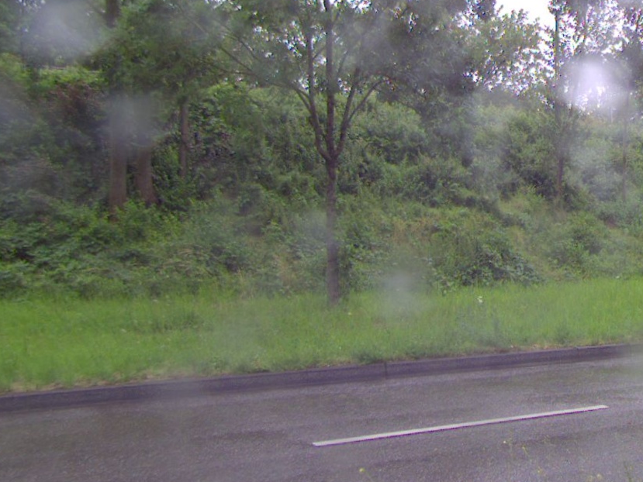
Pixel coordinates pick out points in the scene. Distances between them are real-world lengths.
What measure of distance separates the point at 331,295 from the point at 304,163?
27.2 ft

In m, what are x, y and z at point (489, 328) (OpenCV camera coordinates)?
(2.40, 1.22, 10.76)

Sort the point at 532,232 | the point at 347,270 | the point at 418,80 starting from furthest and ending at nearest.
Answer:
the point at 532,232, the point at 347,270, the point at 418,80

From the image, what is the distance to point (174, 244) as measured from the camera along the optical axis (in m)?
16.4

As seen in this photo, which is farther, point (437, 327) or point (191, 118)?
point (191, 118)

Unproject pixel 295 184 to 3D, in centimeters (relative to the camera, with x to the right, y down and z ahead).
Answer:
(-61, -142, 2043)

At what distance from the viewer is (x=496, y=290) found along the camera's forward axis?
49.8 ft

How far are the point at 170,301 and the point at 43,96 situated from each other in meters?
9.93

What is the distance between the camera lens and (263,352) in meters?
9.89

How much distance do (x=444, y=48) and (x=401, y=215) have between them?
9361 mm

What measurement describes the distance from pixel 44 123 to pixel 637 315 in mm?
14852

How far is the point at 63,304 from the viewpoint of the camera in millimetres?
13601

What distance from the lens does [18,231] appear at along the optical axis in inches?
652

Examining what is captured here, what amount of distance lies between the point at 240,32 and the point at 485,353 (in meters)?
5.80

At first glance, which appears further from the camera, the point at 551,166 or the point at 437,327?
the point at 551,166

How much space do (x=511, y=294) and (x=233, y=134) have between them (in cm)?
659

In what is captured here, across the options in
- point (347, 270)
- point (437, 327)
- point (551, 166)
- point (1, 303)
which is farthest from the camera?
point (551, 166)

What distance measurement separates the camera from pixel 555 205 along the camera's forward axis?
22.7 meters

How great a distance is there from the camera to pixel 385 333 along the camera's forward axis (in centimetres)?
1090

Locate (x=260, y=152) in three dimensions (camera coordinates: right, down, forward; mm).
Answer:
(-1513, -2230, 20748)

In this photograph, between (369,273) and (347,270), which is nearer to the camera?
(347,270)

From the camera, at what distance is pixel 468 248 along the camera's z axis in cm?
1743

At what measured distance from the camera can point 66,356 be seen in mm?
9500
